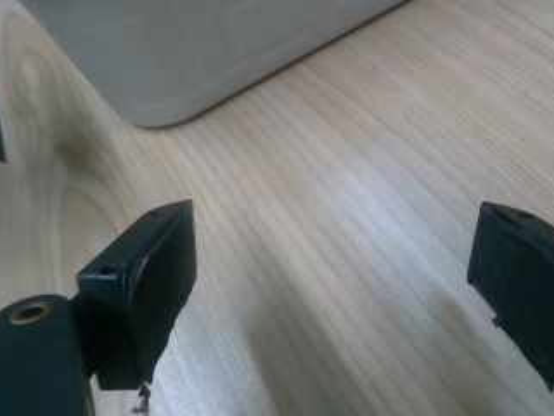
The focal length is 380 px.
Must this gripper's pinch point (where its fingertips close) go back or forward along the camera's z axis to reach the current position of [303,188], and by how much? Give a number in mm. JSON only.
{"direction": "forward", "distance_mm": 30}

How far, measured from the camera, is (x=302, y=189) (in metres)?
0.14

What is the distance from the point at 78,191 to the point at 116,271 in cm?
11.7

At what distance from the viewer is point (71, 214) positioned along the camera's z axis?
0.512 ft

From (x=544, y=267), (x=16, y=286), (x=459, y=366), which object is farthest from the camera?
(x=16, y=286)

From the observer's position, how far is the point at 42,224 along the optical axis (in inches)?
6.14

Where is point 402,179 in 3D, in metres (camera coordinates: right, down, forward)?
(0.046, -0.011, 0.136)

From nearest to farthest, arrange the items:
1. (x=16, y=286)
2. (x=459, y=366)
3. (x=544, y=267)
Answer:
(x=544, y=267) < (x=459, y=366) < (x=16, y=286)

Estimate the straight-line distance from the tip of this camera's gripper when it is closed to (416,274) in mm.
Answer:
33

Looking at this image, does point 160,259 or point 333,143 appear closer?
point 160,259

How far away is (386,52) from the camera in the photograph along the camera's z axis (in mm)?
173

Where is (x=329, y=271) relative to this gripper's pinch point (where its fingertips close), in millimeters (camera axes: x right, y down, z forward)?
(3, 12, 11)

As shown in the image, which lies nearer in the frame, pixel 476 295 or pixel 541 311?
pixel 541 311

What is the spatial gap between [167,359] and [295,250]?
0.174 feet

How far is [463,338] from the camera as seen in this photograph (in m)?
0.10

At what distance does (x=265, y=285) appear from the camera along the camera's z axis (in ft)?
0.41

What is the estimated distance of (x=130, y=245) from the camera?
70 millimetres

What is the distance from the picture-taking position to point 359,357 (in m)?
0.11

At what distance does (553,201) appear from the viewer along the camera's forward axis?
12.1 centimetres

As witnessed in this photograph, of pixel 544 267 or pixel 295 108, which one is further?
pixel 295 108

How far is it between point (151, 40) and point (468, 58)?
0.435 feet

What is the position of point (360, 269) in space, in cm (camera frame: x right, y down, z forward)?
(2.8, 2.0, 12.2)

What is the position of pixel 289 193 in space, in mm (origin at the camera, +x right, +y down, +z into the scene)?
(5, -6, 142)

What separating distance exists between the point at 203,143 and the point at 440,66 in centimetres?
11.0

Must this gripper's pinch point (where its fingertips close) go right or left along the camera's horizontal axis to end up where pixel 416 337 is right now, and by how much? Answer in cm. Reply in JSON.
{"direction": "right", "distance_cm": 2.7}

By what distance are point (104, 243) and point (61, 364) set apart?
4.01 inches

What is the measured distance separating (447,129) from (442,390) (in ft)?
0.31
